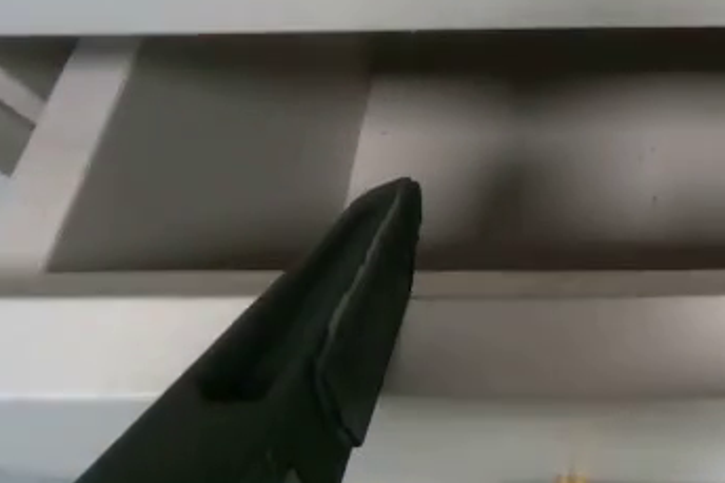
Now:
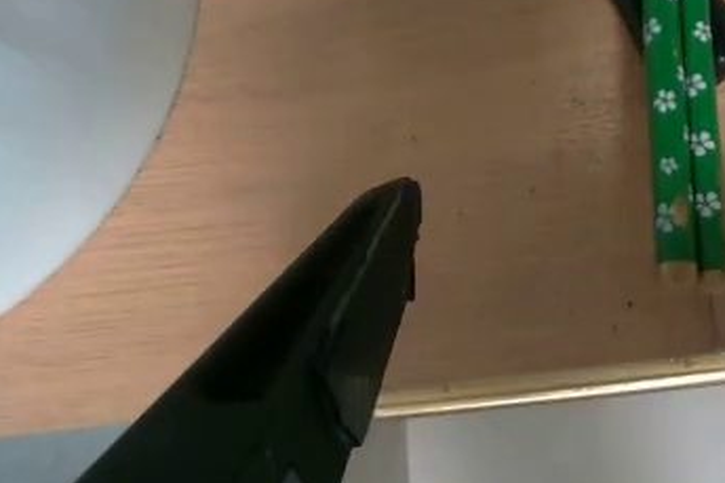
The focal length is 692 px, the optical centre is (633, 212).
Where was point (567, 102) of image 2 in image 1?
out of view
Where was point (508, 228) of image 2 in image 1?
out of view
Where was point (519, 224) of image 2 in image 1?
out of view
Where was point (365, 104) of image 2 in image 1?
out of view
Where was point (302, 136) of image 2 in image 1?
out of view
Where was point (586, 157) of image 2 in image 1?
out of view
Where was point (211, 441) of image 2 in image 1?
on the gripper
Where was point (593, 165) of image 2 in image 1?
out of view
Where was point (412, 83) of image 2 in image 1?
out of view
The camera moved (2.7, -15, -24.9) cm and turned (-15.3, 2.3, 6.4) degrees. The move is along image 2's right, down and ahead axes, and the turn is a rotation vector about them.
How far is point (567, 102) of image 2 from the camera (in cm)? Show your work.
In image 1: out of view, so can't triangulate
Depth by eye ≈ 15.3 cm
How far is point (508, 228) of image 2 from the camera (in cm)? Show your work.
In image 1: out of view, so can't triangulate
Depth by eye ≈ 14.7 cm
